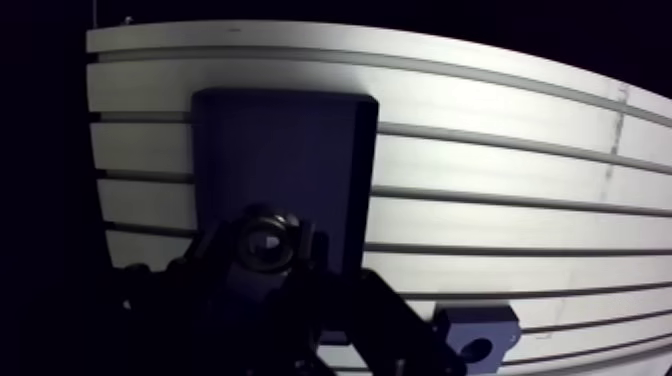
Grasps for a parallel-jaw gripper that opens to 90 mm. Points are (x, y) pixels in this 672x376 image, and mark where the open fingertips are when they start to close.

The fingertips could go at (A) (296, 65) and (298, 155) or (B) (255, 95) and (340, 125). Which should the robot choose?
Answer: A

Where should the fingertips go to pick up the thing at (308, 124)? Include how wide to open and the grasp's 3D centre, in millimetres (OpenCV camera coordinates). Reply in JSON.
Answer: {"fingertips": [[281, 175], [310, 78]], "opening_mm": 74, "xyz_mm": [-26, -51, 272]}

